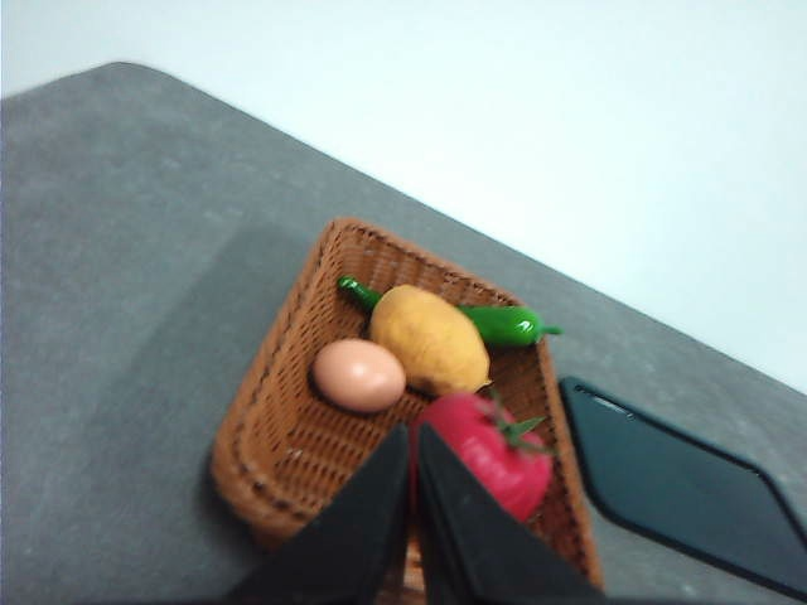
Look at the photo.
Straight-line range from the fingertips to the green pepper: 324 millimetres.
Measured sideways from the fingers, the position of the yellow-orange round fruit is 9 millimetres to the right.
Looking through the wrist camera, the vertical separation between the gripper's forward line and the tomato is 105 millimetres down.
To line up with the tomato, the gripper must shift right.
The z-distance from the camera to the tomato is 285 millimetres.
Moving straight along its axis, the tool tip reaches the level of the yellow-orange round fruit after 242 millimetres.
